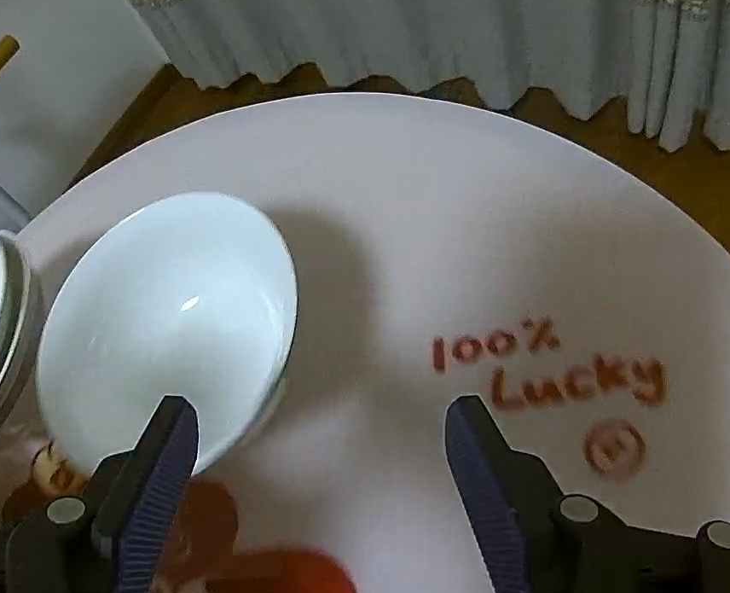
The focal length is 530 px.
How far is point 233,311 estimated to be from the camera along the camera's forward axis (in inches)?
8.83

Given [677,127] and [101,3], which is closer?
[677,127]

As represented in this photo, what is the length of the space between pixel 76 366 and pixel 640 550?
213 millimetres

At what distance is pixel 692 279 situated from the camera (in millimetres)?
193

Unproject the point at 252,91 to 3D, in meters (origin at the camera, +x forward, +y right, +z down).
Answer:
(1.574, -0.355, -0.657)

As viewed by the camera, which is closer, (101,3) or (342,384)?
(342,384)

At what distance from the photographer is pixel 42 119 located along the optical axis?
1359 millimetres

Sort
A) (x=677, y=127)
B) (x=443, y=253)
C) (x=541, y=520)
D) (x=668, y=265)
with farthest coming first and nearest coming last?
(x=677, y=127), (x=443, y=253), (x=668, y=265), (x=541, y=520)

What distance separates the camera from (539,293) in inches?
8.39

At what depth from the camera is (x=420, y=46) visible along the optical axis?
117.4cm

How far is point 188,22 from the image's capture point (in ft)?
4.396

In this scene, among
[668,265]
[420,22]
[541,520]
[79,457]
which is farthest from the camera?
[420,22]

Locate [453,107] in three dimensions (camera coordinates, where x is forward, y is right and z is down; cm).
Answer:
(27.3, 5.0, -10.2)

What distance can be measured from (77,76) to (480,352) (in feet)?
5.620

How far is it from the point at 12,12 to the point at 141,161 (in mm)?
1389

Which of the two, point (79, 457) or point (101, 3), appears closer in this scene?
point (79, 457)

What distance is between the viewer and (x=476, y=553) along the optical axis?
0.566ft

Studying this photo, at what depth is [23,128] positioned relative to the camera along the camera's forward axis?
1307 mm

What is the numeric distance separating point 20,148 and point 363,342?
159.0cm

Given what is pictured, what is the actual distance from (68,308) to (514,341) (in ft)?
0.622

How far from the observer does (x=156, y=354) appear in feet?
0.748

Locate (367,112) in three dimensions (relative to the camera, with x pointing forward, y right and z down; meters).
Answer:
(0.290, 0.002, -0.105)

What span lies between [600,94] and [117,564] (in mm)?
1238
